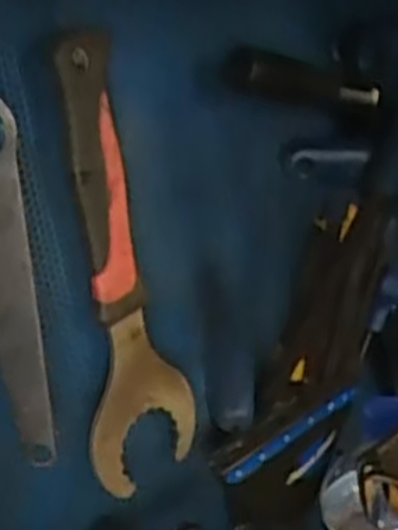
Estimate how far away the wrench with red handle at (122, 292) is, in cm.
50.1
